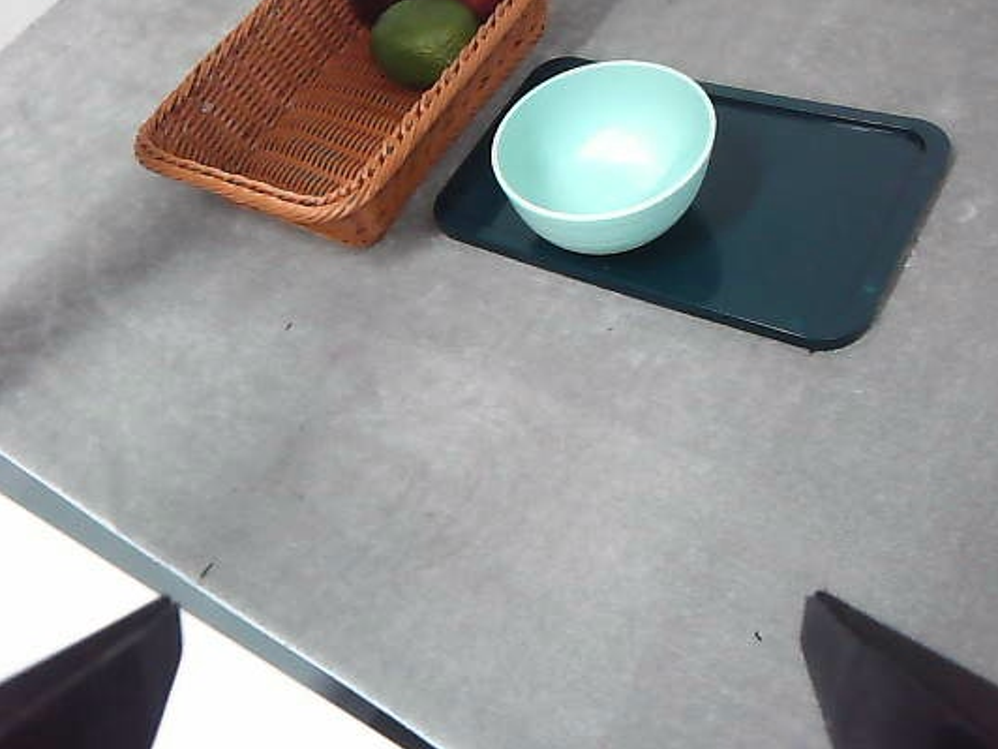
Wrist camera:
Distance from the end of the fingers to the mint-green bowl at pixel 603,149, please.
Estimated at 43.2 centimetres.

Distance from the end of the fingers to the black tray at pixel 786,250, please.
Estimated at 38.7 centimetres.

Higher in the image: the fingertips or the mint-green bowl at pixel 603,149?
In the image, the mint-green bowl at pixel 603,149 appears higher than the fingertips.

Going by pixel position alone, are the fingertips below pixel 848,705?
No.

